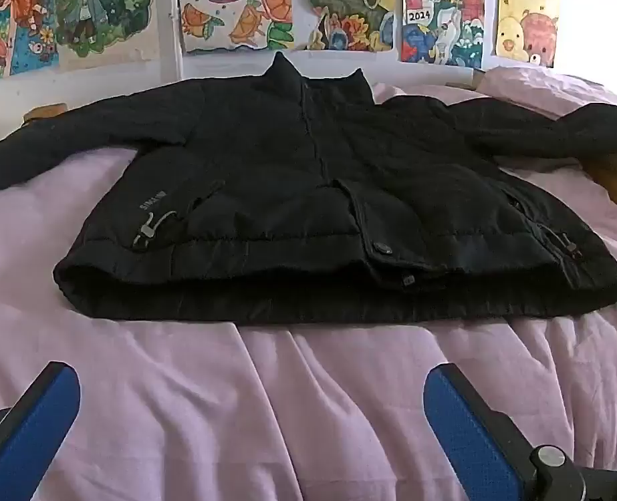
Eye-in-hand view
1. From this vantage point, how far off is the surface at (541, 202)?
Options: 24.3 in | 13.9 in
13.9 in
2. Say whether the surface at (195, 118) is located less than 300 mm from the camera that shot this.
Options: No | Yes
No
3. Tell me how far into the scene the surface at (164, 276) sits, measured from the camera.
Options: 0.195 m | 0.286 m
0.286 m
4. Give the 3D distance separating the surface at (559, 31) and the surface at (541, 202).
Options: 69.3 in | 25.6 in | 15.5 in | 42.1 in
42.1 in
